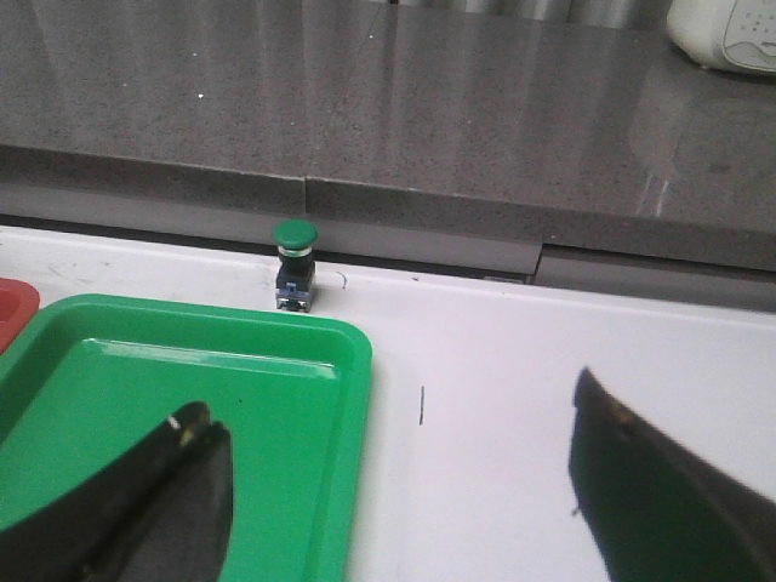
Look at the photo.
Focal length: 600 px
What's the distance from the claw tips to the green tray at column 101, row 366? Reply in plain English. Answer: 16.2 in from the fingertips.
Need the left-right offset of the green button wrt the fingertips. Reply in plain English. Answer: My estimate is 3.2 in left.
How far does the hand need to go straight ahead to be even with the green button? Reply in plain English. Answer: Approximately 15.0 in.
